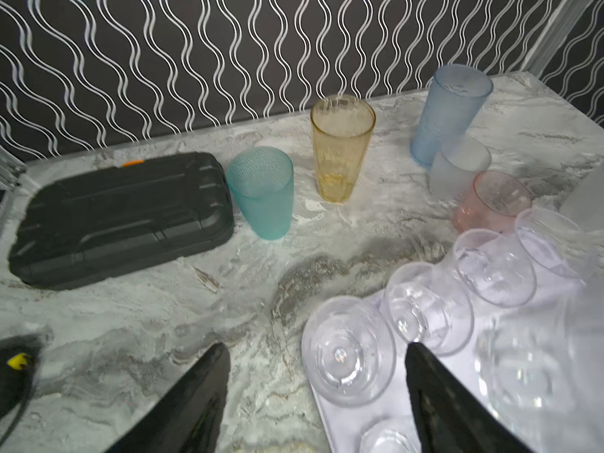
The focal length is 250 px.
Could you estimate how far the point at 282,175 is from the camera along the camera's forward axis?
33.2cm

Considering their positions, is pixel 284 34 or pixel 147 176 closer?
pixel 147 176

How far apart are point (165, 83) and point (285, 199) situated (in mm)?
352

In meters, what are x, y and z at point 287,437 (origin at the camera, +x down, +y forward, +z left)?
(0.203, 0.273, 0.014)

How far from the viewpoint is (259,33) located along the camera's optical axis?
1.459 feet

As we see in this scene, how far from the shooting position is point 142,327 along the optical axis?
13.16 inches

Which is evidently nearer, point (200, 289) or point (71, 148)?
point (200, 289)

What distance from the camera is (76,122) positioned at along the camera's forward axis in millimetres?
485

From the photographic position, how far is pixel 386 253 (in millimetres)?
368

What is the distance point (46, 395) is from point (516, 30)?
3.362ft

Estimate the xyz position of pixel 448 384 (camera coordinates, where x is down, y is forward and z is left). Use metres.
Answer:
(0.044, 0.075, -0.044)

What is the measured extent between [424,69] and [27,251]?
75.8 centimetres

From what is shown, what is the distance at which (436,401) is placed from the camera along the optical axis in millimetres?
81

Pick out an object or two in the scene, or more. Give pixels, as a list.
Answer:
- clear glass (348, 353)

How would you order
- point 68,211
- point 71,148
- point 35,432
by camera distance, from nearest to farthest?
1. point 35,432
2. point 68,211
3. point 71,148

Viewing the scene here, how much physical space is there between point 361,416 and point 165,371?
8.76 inches

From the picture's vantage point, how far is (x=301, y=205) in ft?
1.367

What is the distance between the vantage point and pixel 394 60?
1.762 ft
